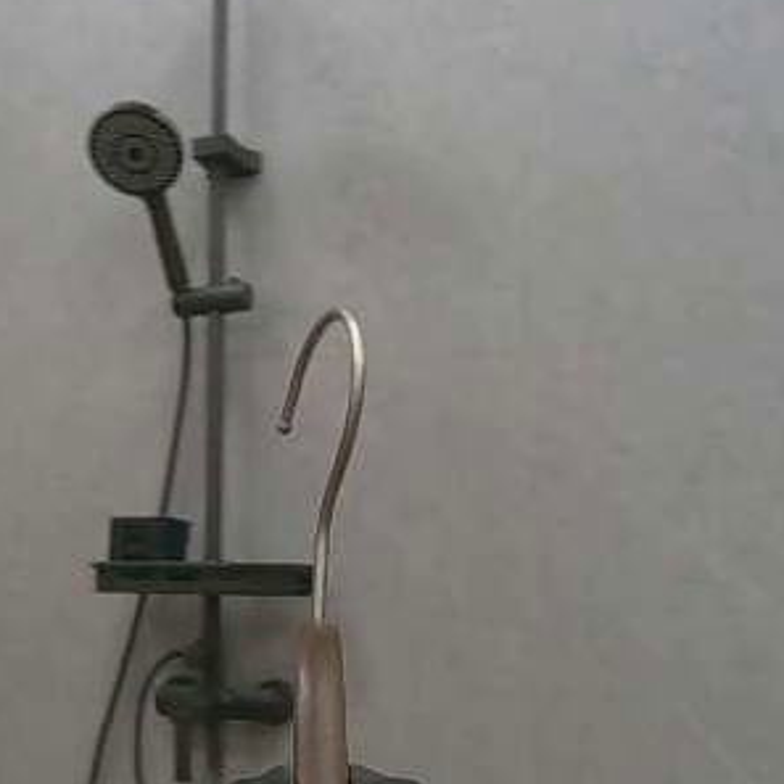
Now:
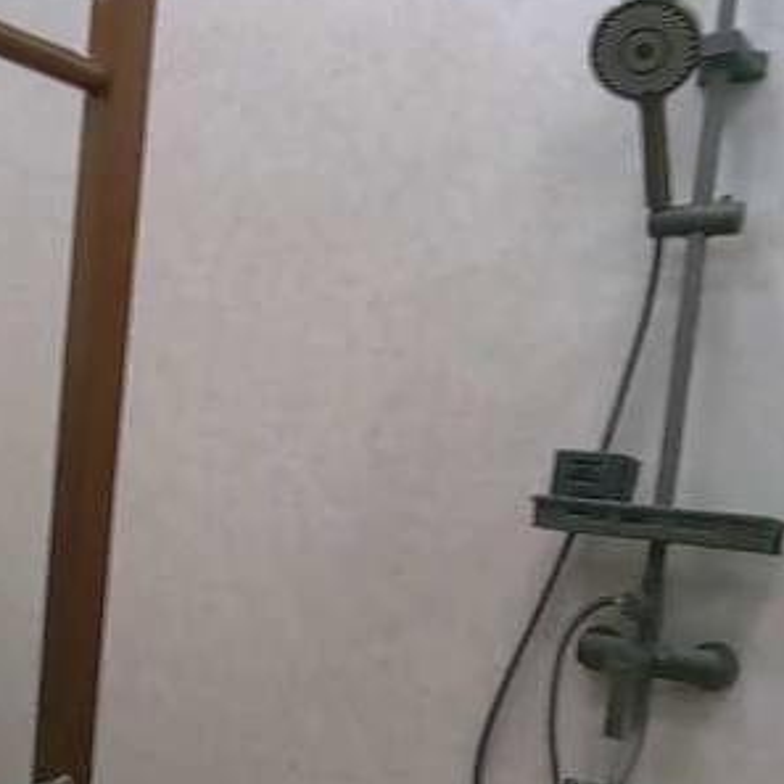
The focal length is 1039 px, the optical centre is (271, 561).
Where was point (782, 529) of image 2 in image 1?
[309, 572]
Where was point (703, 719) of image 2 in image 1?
[271, 751]
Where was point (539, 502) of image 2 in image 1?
[99, 569]
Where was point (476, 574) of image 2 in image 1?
[68, 639]
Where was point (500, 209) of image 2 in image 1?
[55, 294]
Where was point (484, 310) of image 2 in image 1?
[50, 388]
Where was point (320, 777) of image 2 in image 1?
out of view
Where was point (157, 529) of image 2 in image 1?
out of view
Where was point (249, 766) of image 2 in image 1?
out of view
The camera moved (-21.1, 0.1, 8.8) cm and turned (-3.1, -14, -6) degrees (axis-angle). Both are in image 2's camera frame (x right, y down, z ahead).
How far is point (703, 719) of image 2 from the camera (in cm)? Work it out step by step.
Match in image 1: (271, 751)
Lens distortion: small
With the camera's turn undone = (271, 751) rotated by (3.1, 14, 6) degrees = (511, 710)
Disparity in x = 511 − 703 = -192 px
Pixels from centre = 511 − 271 = 240 px
Depth = (focal length × move right − pixels from centre × move ahead) / disparity = (1039 × (-21.1) − 240 × 8.8) / (-192) = (-21922.9 − 2112) / (-192) = -24034.9 / (-192) = 125.2 cm
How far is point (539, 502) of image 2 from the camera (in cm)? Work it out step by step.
Match in image 1: (99, 569)
Lens distortion: small
With the camera's turn undone = (99, 569) rotated by (3.1, 14, 6) degrees = (357, 508)
Disparity in x = 357 − 539 = -182 px
Pixels from centre = 357 − 271 = 86 px
Depth = (focal length × move right − pixels from centre × move ahead) / disparity = (1039 × (-21.1) − 86 × 8.8) / (-182) = (-21922.9 − 756.8) / (-182) = -22679.7 / (-182) = 124.6 cm
